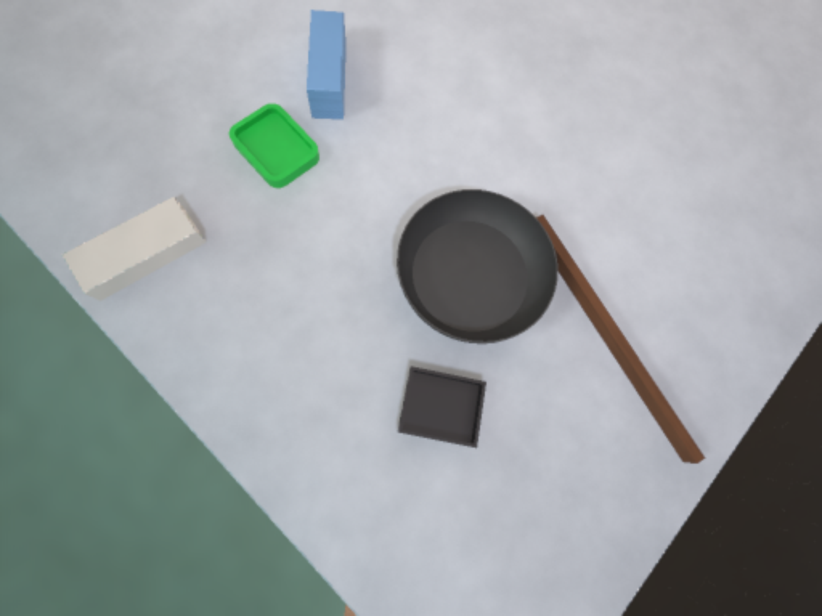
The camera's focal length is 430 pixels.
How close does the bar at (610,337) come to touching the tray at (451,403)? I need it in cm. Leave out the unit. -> 13
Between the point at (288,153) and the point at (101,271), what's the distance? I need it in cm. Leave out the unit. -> 20
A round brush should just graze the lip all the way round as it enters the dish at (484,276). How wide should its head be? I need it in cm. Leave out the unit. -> 14
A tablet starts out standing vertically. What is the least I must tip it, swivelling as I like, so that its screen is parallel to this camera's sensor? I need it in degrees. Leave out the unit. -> 74
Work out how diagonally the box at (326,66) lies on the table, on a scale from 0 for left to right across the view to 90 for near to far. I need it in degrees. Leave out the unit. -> 89
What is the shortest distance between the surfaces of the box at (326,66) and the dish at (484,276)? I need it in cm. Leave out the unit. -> 14
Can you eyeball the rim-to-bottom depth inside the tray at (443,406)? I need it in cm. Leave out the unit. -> 1
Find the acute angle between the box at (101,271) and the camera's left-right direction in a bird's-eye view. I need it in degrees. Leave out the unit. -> 36
